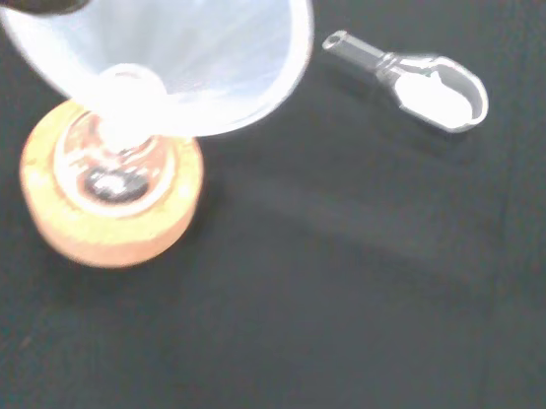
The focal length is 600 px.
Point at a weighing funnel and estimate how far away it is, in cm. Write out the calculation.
Location: (422, 87)
Edges: (331, 35), (486, 115)
Size in pixels = sqrt((486 - 331)^2 + (115 - 35)^2) = 174 px
Actual size ≈ 11.0 cm
Distance = focal length * actual size / size in pixels = 600 * 11.0 / 174 = 37.9 cm
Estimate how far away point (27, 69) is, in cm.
31.5
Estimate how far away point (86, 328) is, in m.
0.279
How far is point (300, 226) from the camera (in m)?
0.328
